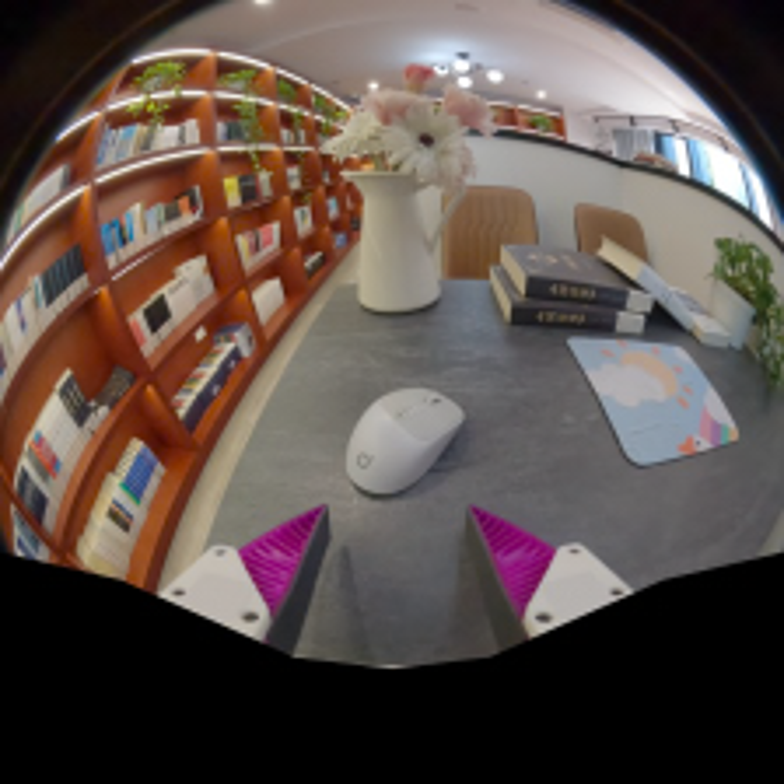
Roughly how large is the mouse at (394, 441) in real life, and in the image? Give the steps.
True span ≈ 9.3 cm
Edge pixels: (355, 481), (439, 397)
Span in pixels = sqrt((439 - 355)^2 + (481 - 397)^2) = 119 px
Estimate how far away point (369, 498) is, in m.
0.218
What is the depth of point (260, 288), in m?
1.983
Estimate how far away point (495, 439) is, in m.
0.248
